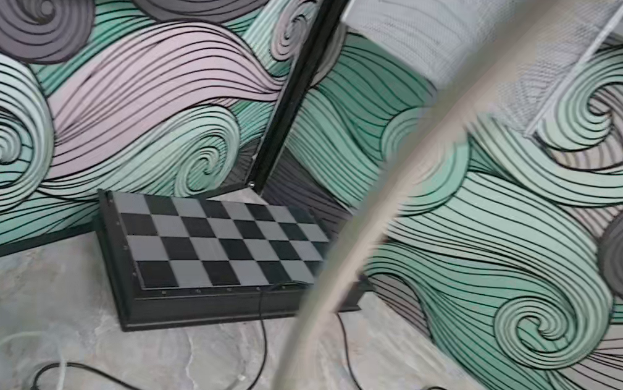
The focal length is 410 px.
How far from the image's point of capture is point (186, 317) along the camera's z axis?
1.391 feet

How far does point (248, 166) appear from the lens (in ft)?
2.581

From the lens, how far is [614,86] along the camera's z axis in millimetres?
583

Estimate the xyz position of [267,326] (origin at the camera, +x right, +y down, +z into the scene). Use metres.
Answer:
(-0.056, 0.152, 0.494)

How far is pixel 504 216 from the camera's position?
650 mm

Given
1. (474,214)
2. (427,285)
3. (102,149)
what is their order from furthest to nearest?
(427,285) → (474,214) → (102,149)

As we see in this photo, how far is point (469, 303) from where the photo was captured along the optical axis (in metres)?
0.685

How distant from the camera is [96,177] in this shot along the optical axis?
1.614 feet

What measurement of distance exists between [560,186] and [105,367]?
1.947ft

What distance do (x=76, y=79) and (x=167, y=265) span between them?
0.203 m

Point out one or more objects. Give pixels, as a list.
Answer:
- white cable [313, 295]

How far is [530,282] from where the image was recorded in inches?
25.47

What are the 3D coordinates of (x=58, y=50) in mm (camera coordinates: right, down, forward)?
(-243, -129, 382)

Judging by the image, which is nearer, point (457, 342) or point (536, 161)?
point (536, 161)

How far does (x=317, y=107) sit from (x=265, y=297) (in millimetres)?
371

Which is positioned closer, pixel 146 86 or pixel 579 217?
pixel 146 86

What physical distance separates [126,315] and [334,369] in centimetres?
25.5

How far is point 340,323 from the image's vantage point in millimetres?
571
